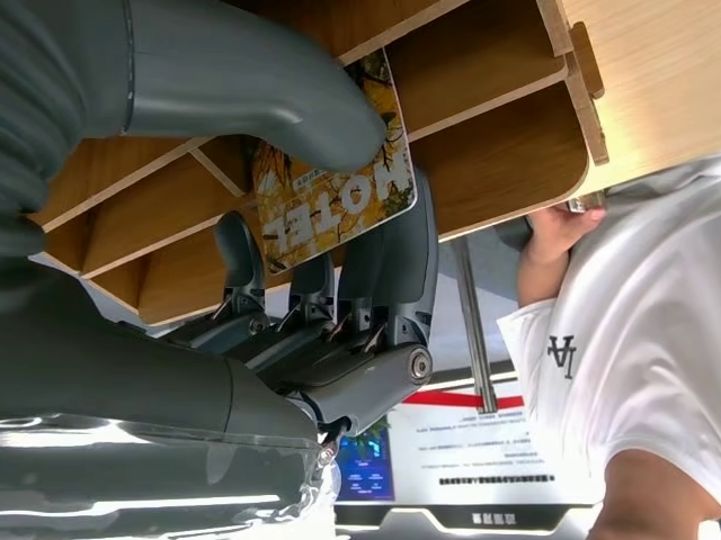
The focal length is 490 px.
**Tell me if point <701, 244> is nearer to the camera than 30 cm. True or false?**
False.

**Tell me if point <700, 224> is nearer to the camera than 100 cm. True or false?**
True.

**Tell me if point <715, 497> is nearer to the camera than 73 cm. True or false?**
True.

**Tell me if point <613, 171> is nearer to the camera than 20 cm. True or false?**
False.

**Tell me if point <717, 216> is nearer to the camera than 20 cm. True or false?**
False.

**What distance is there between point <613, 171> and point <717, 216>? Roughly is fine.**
Measured in 3D, the distance from point <613, 171> to point <717, 216> is 13 in.

